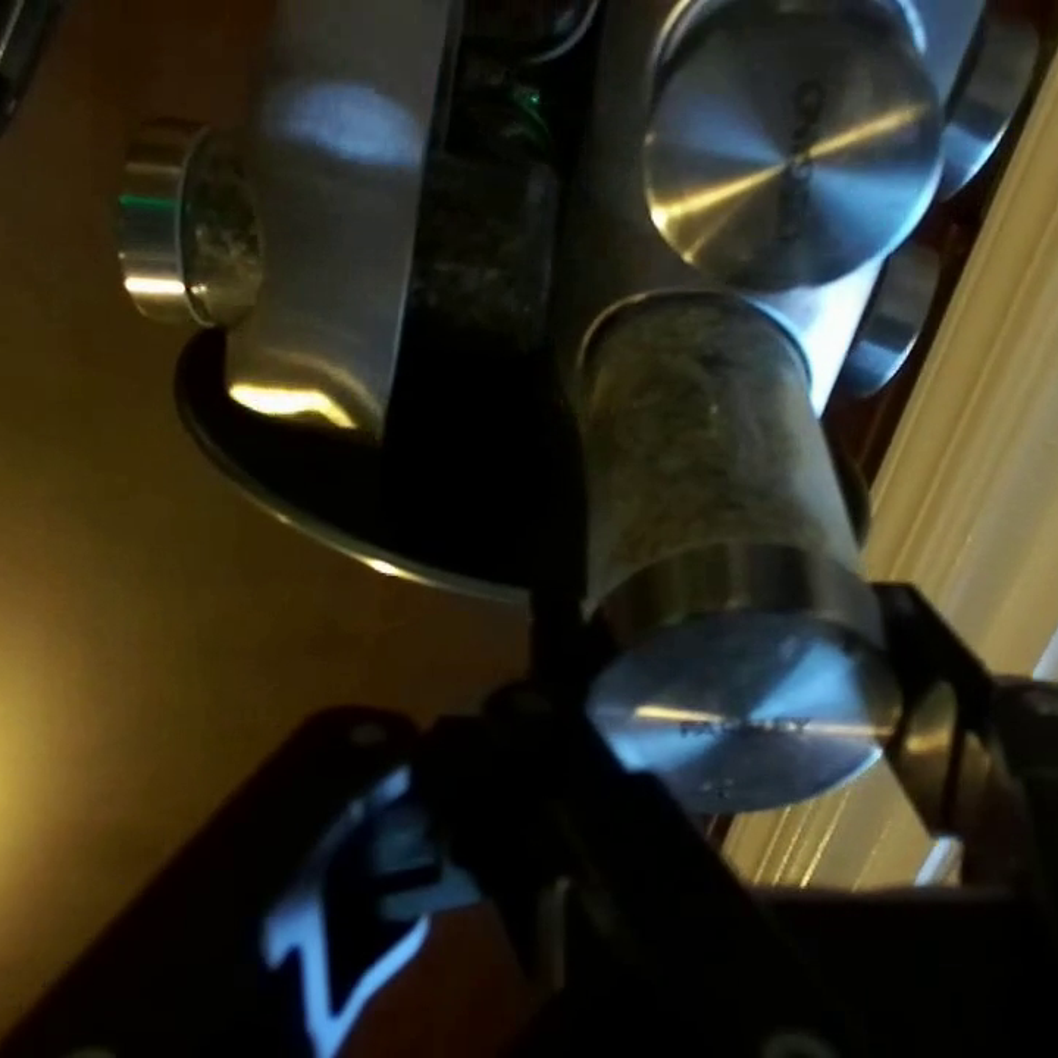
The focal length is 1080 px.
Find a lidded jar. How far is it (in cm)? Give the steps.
Pixel: (795, 163)
Endpoints: (642, 147), (941, 147)
Apparent size = 941 − 642 = 299 px
Real size ≈ 4.7 cm
Depth = focal length × real size / apparent size = 1080 × 4.7 / 299 = 17.0 cm
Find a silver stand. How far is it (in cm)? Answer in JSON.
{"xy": [340, 193], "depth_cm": 20.0}
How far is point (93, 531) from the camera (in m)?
0.529
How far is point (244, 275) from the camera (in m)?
0.221
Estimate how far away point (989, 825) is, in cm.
11.8
